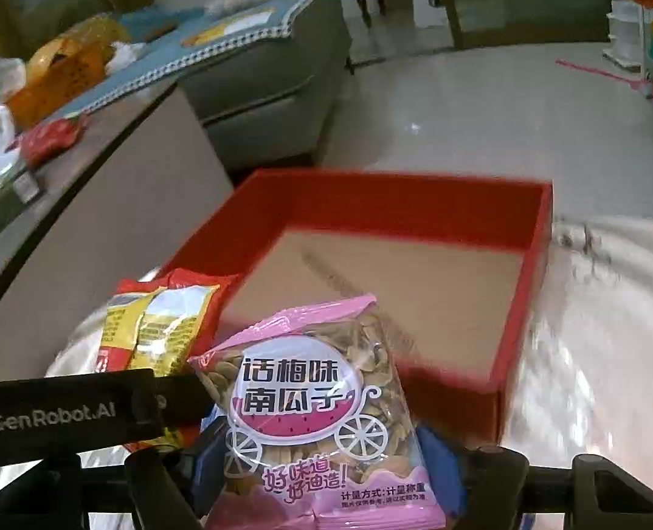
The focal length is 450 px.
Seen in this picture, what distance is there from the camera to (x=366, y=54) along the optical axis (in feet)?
6.050

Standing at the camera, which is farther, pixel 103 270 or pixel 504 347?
pixel 103 270

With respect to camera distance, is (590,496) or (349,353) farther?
(349,353)

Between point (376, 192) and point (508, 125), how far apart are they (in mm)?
855

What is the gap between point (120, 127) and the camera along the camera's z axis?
1.927 feet

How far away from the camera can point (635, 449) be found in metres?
0.208

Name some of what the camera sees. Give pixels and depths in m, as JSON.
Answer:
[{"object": "grey sofa", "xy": [264, 70], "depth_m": 0.815}, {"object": "red packet", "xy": [160, 331], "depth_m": 0.182}]

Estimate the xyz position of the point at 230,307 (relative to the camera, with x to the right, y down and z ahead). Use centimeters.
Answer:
(-8.8, 3.8, 40.8)

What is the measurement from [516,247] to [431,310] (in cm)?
9.3

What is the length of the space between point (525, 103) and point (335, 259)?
3.331 feet

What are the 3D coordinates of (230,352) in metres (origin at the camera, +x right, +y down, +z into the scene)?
(-0.031, 0.027, 0.140)

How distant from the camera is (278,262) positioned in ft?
1.431

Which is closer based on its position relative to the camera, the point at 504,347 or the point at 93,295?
the point at 504,347

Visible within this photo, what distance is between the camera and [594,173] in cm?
83.2

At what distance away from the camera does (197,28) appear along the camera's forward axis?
1132 millimetres

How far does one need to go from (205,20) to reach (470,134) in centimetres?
86.6

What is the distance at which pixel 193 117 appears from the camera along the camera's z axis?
2.525 ft

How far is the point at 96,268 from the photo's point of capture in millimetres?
517
